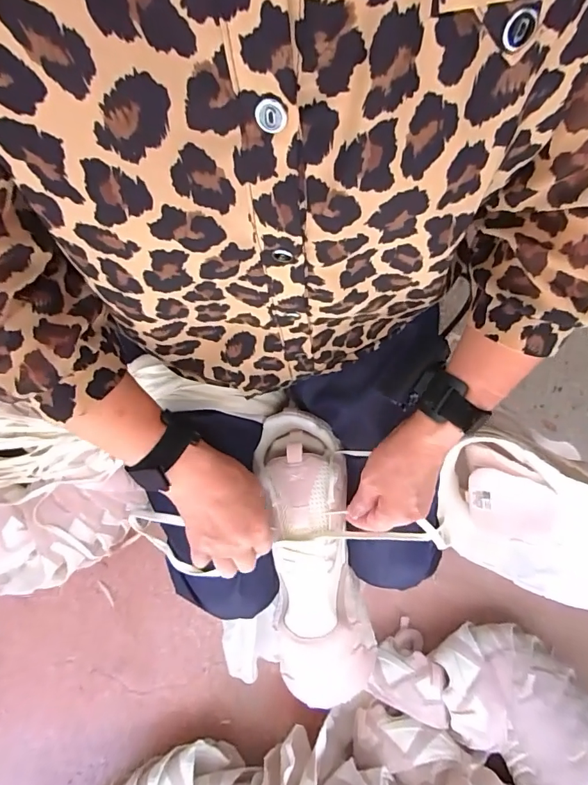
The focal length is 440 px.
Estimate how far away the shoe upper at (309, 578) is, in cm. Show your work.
Endpoints: (296, 410), (332, 708)
Actual size ≈ 31.1 cm
Size in pixels = sqrt((332 - 296)^2 + (708 - 410)^2) = 300 px
Depth = focal length * actual size / size in pixels = 440 * 31.1 / 300 = 45.6 cm
